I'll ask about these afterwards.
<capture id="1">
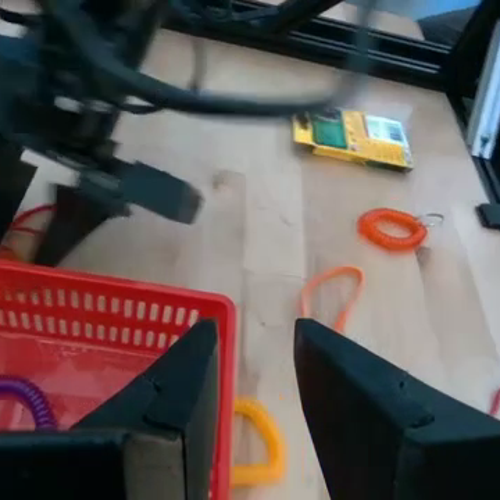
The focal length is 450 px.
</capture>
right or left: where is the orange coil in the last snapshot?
right
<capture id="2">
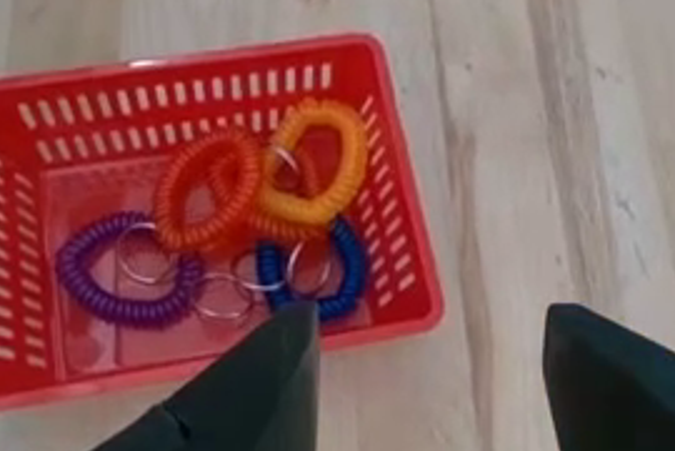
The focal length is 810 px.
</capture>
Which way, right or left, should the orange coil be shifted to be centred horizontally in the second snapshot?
right
